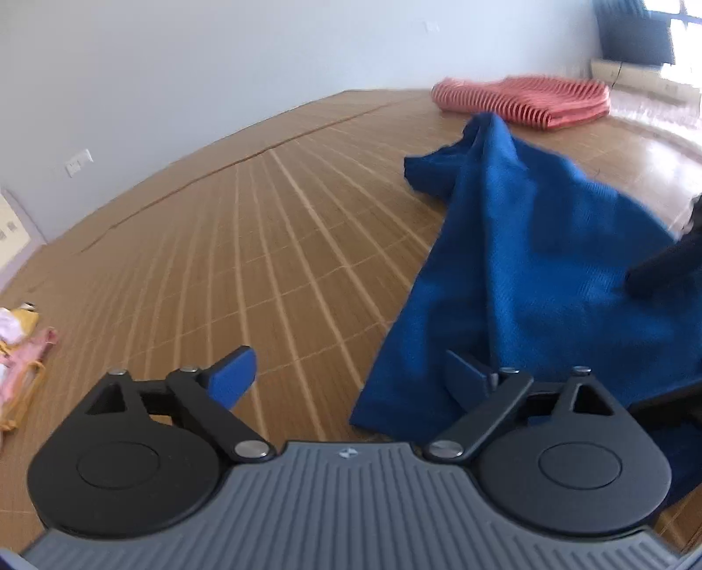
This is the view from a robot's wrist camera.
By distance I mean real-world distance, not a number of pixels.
Operator: From the spot at <82, 294>, how far is the spot at <424, 79>? No need to be exact. Reply in plain English.
Robot: ~191 centimeters
Operator: Farther one, the spot at <184, 52> or the spot at <234, 436>? Reply in plain English.
Robot: The farther one is the spot at <184, 52>.
Operator: From this vantage point, how far off is the spot at <553, 48>? No need to be exact. Reply in plain English.
Robot: I'd estimate 176 centimeters.
